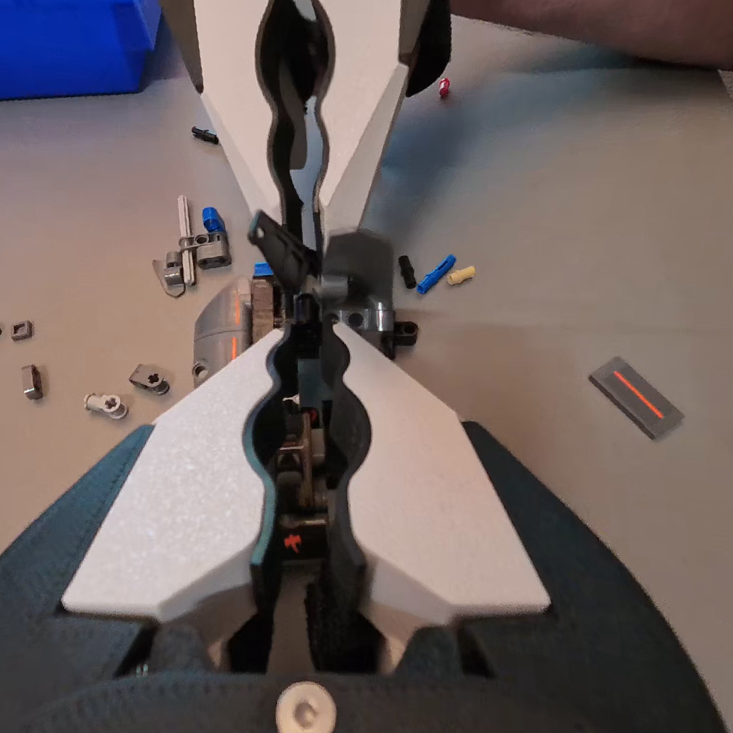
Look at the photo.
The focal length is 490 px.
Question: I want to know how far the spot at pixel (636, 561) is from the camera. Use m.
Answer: 0.177

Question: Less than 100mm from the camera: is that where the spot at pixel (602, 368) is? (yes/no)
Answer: No

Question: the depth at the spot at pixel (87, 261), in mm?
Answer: 224

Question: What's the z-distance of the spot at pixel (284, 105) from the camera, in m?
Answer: 0.153

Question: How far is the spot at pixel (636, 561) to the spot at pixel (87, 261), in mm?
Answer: 261

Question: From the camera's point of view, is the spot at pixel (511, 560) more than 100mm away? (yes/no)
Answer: No

